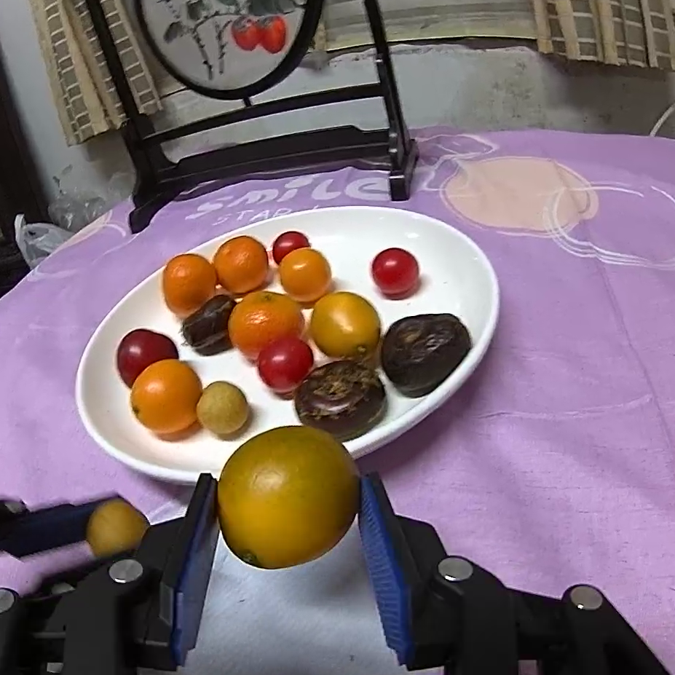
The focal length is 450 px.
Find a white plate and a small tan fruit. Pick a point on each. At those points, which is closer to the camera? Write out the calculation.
White plate: at (458, 279), depth ≈ 25.4 cm
Small tan fruit: at (223, 411), depth ≈ 20.7 cm
Depths: 20.7 < 25.4
Closer to the camera: small tan fruit
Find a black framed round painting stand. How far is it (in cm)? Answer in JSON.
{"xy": [235, 13], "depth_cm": 37.3}
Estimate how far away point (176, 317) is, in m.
0.323
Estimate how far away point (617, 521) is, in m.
0.138
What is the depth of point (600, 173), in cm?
33.7
